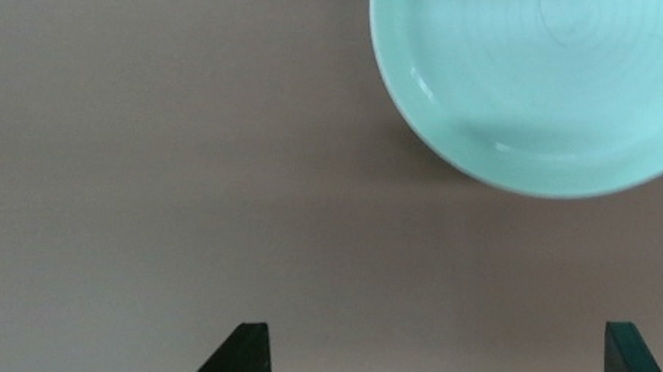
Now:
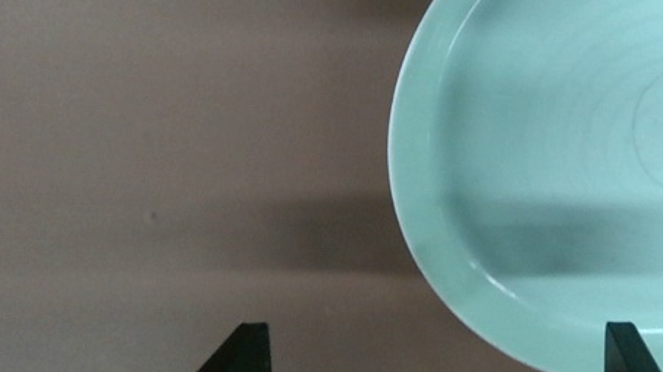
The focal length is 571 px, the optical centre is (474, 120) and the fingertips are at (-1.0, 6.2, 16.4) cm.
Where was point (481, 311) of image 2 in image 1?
[458, 150]
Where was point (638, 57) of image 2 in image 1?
out of view
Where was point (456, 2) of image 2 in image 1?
out of view
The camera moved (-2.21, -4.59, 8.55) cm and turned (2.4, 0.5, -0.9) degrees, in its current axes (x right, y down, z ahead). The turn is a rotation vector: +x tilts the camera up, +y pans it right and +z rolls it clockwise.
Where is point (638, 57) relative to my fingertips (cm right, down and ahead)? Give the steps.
Match in image 1: out of view, so can't triangulate
Depth ≈ 17.5 cm
Right of the camera = (x - centre x) * depth / focal length = (638 - 474) * 17.5 / 571 = 5.0 cm
Down from the camera = (y - centre y) * depth / focal length = (57 - 120) * 17.5 / 571 = -1.9 cm
From the fingertips = (right, down, depth) - fingertips = (5.0, -1.9, 17.5) - (-1.0, 6.2, 16.4) = (6.0, -8.1, 1.1) cm
If I closed now, would that point be between the fingertips? no
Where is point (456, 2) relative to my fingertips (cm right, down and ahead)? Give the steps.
Match in image 1: out of view, so can't triangulate
Depth ≈ 16.1 cm
Right of the camera = (x - centre x) * depth / focal length = (456 - 474) * 16.1 / 571 = -0.5 cm
Down from the camera = (y - centre y) * depth / focal length = (2 - 120) * 16.1 / 571 = -3.3 cm
From the fingertips = (right, down, depth) - fingertips = (-0.5, -3.3, 16.1) - (-1.0, 6.2, 16.4) = (0.5, -9.5, -0.3) cm
If I closed now, would that point be between the fingertips? no
